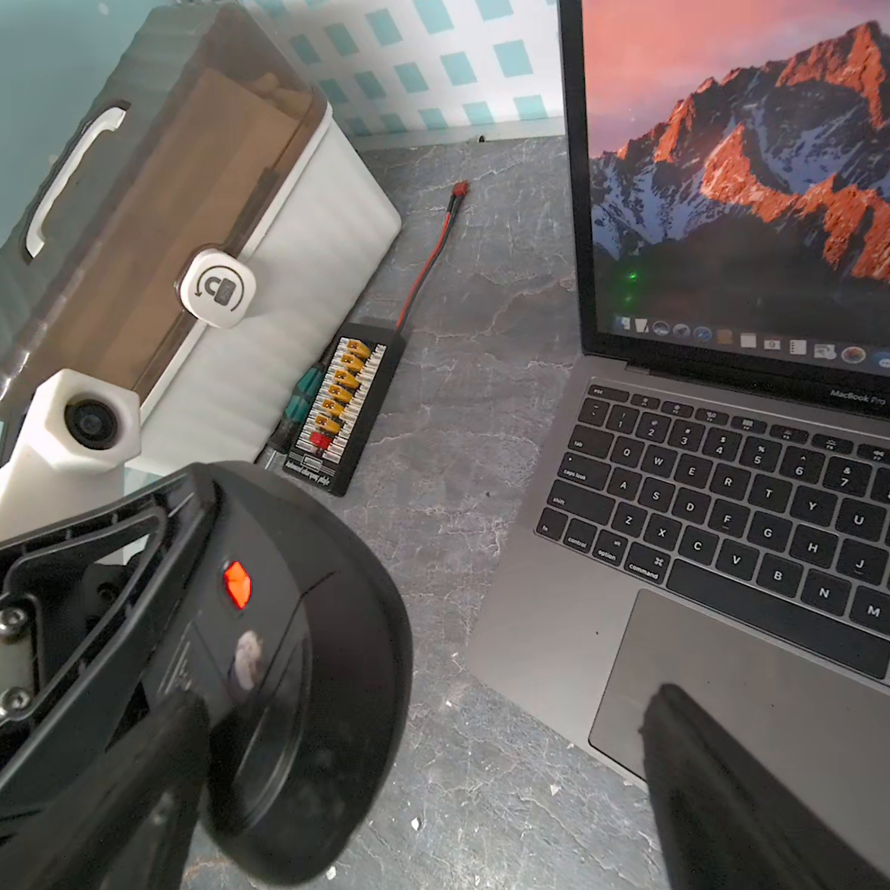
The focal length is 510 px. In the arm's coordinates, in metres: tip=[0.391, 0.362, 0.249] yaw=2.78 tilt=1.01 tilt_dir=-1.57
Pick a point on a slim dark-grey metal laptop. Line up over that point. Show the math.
Slim dark-grey metal laptop: pixel (843, 507)
Where the gripper would land: (427, 731)
Offset right in the picture: about 0.114 m
Offset up in the picture: about 0.090 m
Picture right, in the arm's axes = (cos(yaw), sin(yaw)) = (cos(2.78), sin(2.78)) = (-0.935, 0.354)
Picture up, in the arm's axes = (-sin(yaw), cos(yaw)) = (-0.354, -0.935)
Move = offset right * picture right + offset up * picture up = 0.114 * (-0.935, 0.354) + 0.090 * (-0.354, -0.935) = (-0.138, -0.044) m
Goal = tip + move = (0.391, 0.362) + (-0.138, -0.044) = (0.253, 0.318) m
Length of the move = sqrt((-0.138)^2 + (-0.044)^2) = 0.145 m
Lined up to begin with (within 0.02 m)? 0.145 >= 0.02, so no
